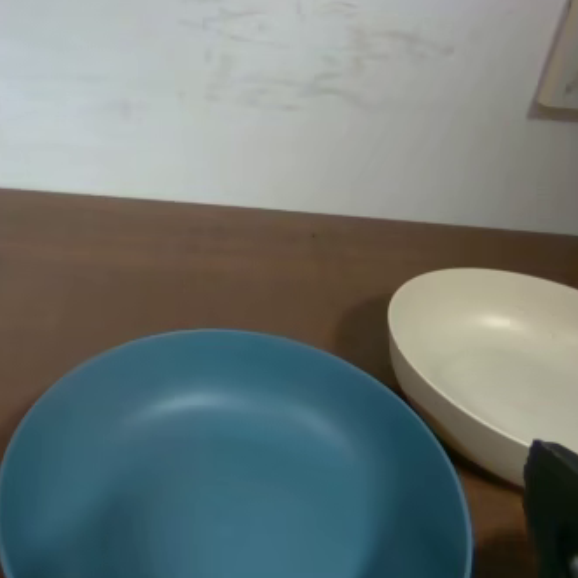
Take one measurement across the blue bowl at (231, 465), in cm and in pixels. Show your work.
Physical size ≈ 20.1 cm
Opposite edges: (4, 457), (447, 457)
Size in pixels = 447 - 4 = 443 px
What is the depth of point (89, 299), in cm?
43.9
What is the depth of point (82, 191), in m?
0.617
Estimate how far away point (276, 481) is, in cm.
29.9
